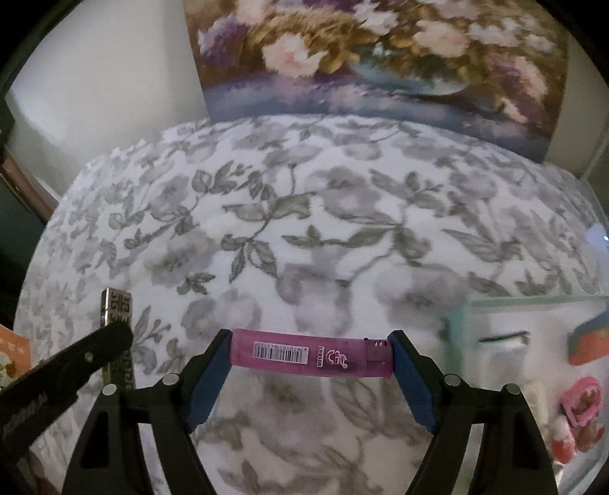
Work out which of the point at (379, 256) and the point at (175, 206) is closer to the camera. the point at (379, 256)
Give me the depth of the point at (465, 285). 159 millimetres
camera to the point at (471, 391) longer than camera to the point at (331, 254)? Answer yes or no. no
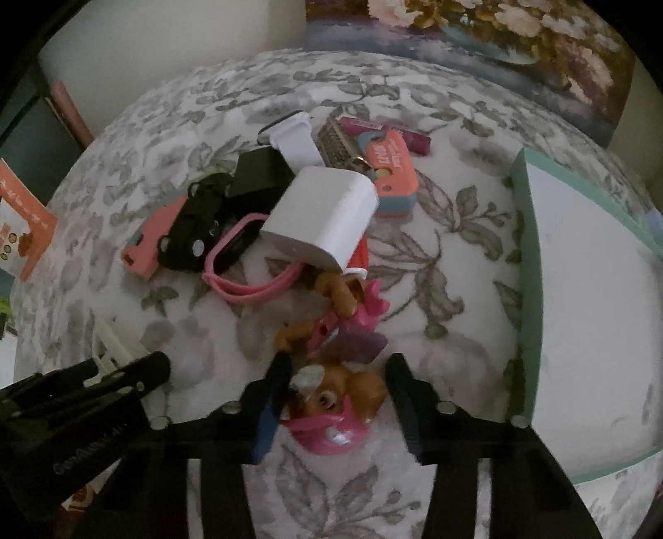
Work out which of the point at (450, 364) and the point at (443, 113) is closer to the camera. the point at (450, 364)
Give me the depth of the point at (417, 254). 145 millimetres
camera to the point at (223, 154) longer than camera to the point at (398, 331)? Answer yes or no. yes
